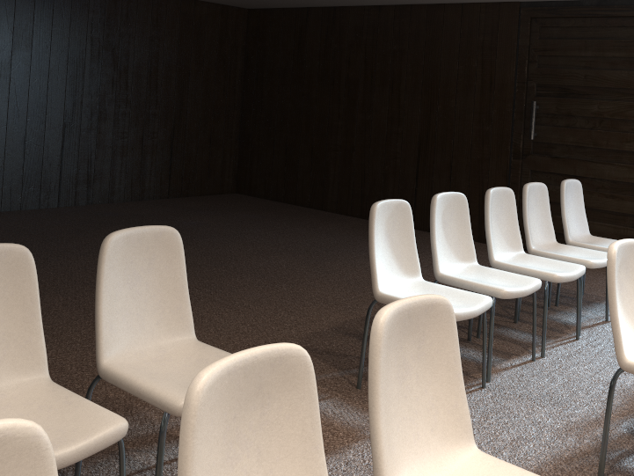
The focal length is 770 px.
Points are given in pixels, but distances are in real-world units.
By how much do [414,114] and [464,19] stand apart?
3.85ft

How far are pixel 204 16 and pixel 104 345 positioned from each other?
24.0 ft

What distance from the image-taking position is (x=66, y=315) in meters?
4.75

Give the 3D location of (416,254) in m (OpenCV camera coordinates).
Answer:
(0.53, 0.08, 4.22)

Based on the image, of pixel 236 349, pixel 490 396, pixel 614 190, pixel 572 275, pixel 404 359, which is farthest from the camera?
pixel 614 190

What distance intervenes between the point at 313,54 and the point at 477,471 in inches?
298

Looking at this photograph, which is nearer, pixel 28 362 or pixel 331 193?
pixel 28 362

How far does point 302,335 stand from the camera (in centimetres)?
472

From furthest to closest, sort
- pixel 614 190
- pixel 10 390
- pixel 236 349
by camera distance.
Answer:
pixel 614 190, pixel 236 349, pixel 10 390

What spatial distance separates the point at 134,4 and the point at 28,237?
125 inches

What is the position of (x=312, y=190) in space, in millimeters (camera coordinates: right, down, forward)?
(-53, -575, 9443)

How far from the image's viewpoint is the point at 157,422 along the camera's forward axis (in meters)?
3.45

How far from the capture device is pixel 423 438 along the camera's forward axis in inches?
87.1

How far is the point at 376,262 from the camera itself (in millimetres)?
3926

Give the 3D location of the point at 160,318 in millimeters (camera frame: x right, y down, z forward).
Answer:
(-580, 292, 2954)

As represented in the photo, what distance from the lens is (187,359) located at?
2869mm

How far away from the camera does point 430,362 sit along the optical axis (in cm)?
225

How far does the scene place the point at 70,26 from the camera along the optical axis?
26.1 feet

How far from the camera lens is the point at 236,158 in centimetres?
1020

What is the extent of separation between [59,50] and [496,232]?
520cm

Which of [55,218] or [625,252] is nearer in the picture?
[625,252]

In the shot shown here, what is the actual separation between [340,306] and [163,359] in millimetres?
2617

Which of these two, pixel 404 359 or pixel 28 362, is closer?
pixel 404 359
